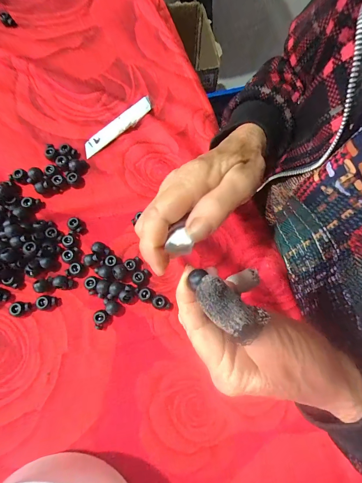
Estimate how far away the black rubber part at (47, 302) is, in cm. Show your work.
Edges: (35, 302), (60, 302)
Actual size ~ 2.6 cm
Apparent size = 60 - 35 = 25 px
Focal length ~ 250 px
Distance = focal length * actual size / apparent size = 250 * 2.6 / 25 = 26.0 cm
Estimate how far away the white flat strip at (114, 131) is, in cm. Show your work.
Edges: (85, 152), (151, 101)
Actual size ~ 10.2 cm
Apparent size = sqrt((151 - 85)**2 + (152 - 101)**2) = 83 px
Distance = focal length * actual size / apparent size = 250 * 10.2 / 83 = 30.7 cm
